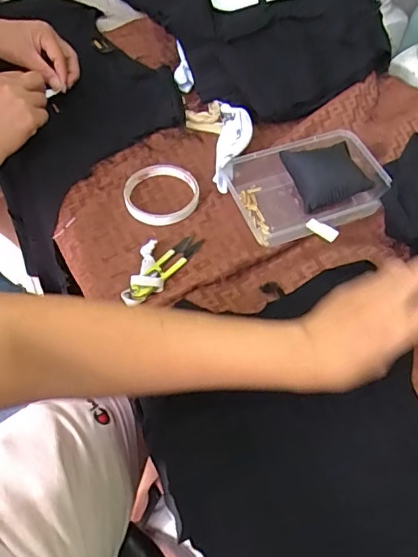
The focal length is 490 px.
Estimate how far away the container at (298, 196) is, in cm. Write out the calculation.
Edges: (238, 209), (381, 166)
Physical size ≈ 17.2 cm
Size in pixels = √((381 − 238)² + (209 − 166)²) = 149 px
Depth = focal length × physical size ÷ size in pixels = 490 × 17.2 ÷ 149 = 56.6 cm
